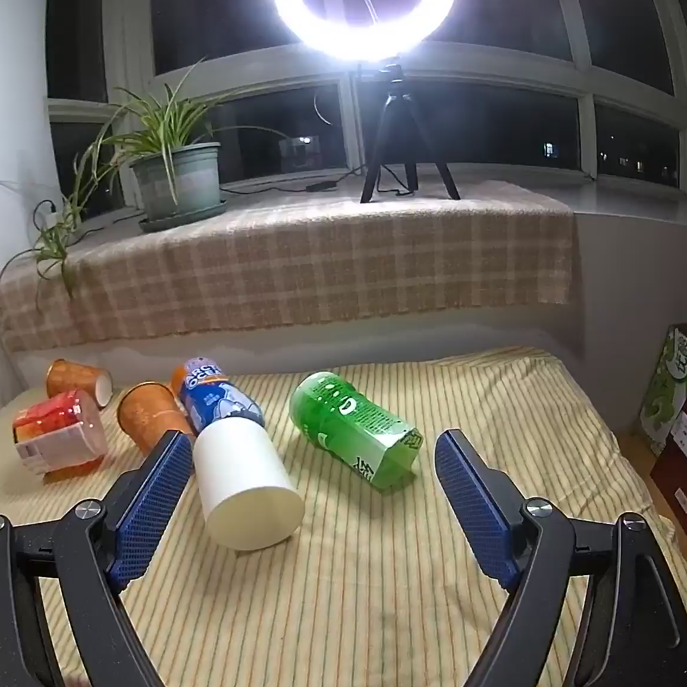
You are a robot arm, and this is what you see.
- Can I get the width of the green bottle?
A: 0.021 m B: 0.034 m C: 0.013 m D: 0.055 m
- D: 0.055 m
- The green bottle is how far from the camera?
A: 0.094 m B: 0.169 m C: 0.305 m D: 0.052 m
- C: 0.305 m
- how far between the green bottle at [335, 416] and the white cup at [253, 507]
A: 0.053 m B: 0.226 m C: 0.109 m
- C: 0.109 m
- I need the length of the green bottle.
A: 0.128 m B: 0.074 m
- A: 0.128 m
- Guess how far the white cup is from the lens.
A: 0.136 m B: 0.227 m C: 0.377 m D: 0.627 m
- B: 0.227 m
